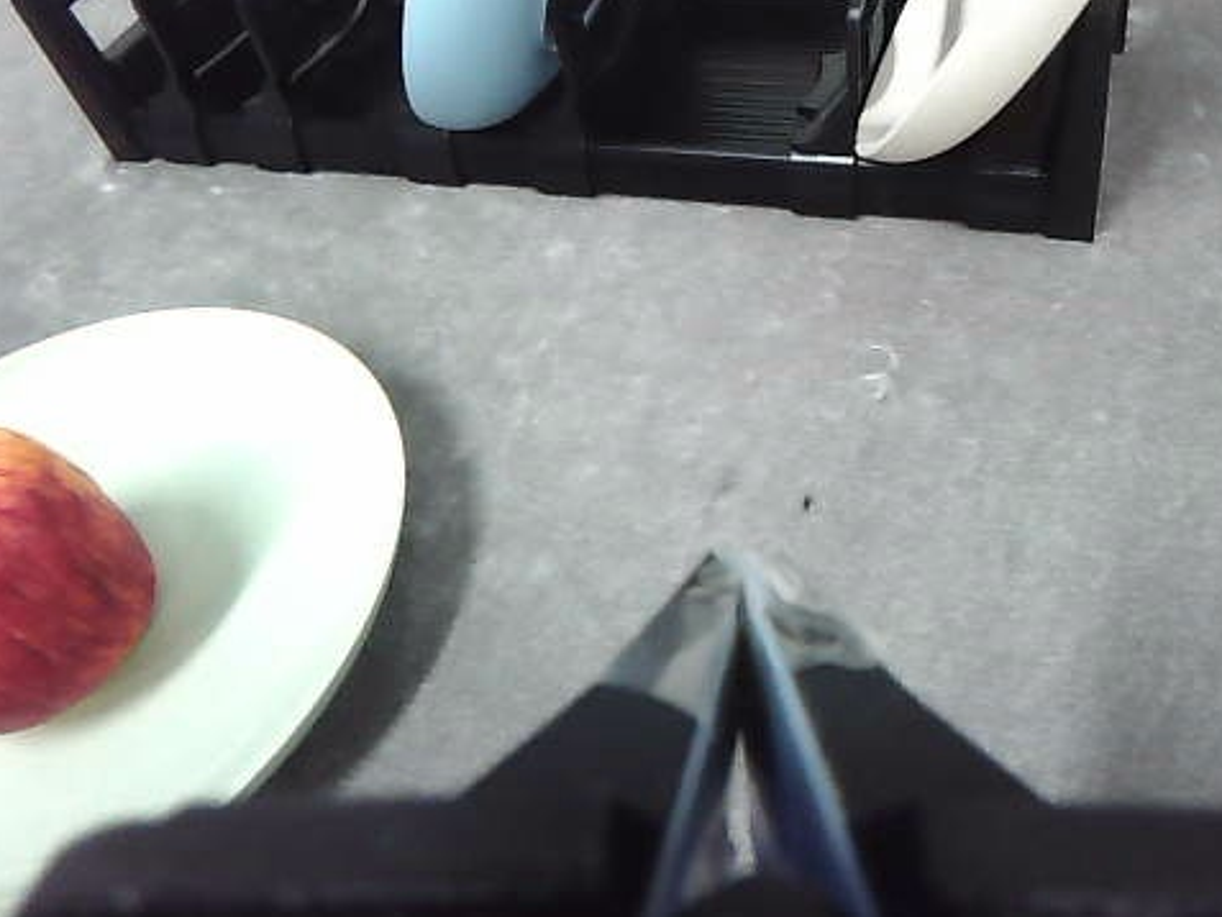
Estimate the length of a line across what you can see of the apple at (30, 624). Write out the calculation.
True size ≈ 7.0 cm
Edge pixels: (30, 439), (30, 726)
Size in the image = 726 - 439 = 287 px
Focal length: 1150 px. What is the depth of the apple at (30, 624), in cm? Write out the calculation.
Distance from the camera = focal length × true size / size in the image = 1150 × 7.0 / 287 = 28.0 cm
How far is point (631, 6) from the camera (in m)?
0.46
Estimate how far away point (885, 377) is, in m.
0.34
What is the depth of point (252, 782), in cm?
26.4
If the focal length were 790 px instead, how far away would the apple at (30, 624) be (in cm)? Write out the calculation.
Distance from the camera = focal length × true size / size in the image = 790 × 7.0 / 287 = 19.3 cm
